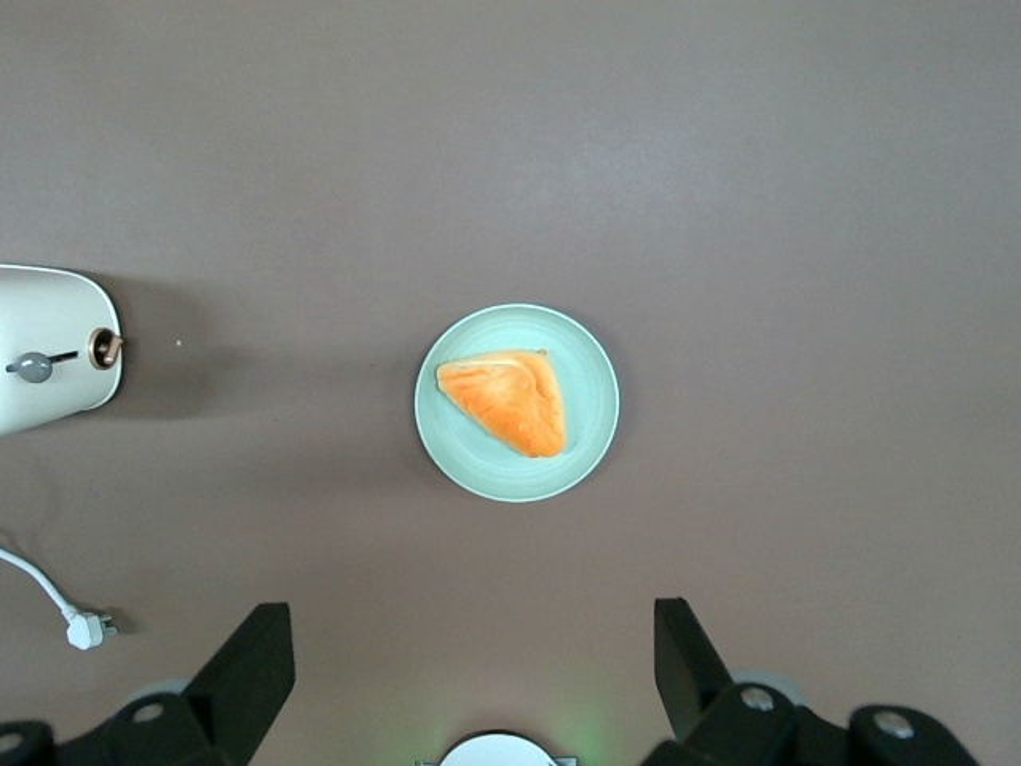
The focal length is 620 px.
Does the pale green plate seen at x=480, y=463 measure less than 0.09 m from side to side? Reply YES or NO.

NO

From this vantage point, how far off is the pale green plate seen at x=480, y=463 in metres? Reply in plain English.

0.624 m from the camera.

